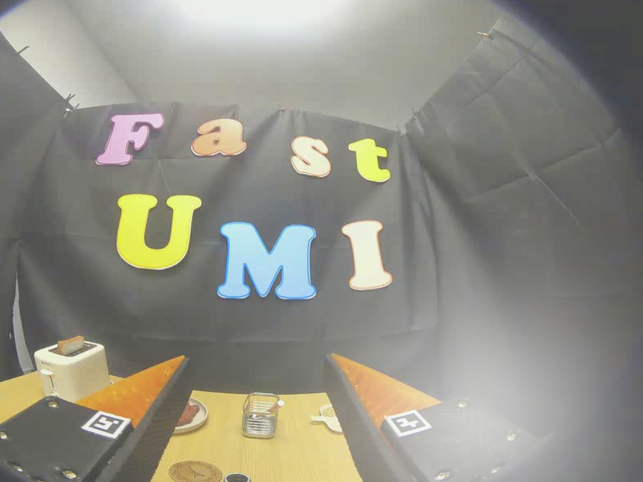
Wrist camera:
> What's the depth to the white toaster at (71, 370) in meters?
Its depth is about 0.312 m.
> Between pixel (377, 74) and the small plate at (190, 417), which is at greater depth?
Pixel (377, 74) is the farther one.
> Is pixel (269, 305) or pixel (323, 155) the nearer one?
Pixel (269, 305) is nearer the lens.
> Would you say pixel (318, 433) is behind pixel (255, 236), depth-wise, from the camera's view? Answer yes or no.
No
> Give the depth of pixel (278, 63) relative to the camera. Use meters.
Approximately 2.063 m.
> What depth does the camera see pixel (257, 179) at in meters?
It's 0.934 m away.
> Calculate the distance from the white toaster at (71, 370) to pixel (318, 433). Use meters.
Estimated: 0.573 m.
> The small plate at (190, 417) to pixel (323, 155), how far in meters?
My estimate is 1.092 m.
